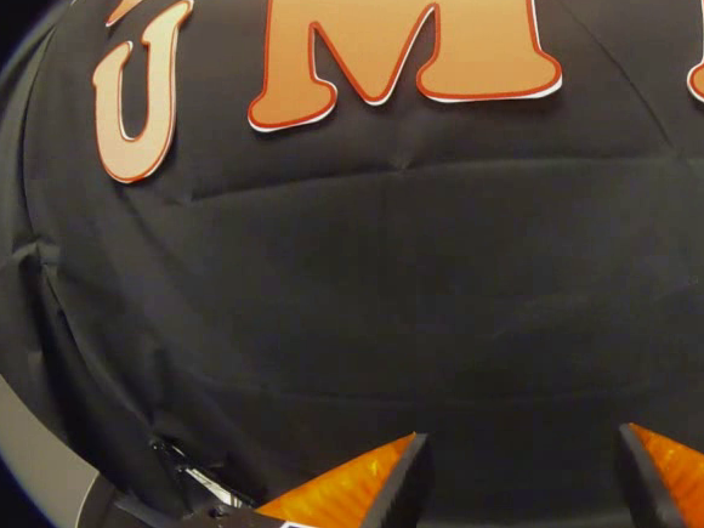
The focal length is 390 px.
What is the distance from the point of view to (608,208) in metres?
0.362

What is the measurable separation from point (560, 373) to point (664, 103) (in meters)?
0.434

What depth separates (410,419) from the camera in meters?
0.587

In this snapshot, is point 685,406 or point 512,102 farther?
point 685,406

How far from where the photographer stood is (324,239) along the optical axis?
19.57 inches

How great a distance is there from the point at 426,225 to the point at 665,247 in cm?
29.4

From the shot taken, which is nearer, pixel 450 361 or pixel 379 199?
pixel 379 199

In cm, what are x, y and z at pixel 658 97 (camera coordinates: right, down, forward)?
(30.7, -22.2, 29.2)

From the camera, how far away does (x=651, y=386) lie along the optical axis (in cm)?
43.2

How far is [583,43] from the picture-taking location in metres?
0.302

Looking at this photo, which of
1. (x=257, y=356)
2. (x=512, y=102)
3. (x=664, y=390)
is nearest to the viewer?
(x=512, y=102)

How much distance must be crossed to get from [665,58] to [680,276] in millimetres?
320

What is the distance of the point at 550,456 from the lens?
54.5cm

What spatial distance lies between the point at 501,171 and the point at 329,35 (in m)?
0.285

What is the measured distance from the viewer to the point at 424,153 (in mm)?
412

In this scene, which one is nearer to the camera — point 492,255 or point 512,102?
point 512,102

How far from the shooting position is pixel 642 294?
1.262ft

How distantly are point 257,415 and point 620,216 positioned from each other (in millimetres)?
753

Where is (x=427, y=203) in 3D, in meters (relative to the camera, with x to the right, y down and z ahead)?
(0.084, -0.078, 0.433)

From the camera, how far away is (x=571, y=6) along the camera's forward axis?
0.289 meters

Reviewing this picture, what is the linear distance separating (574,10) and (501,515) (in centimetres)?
105.7

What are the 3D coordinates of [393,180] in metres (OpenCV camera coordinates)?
(0.043, -0.108, 0.436)

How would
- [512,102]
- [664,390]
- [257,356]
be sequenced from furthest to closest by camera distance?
[257,356] → [664,390] → [512,102]
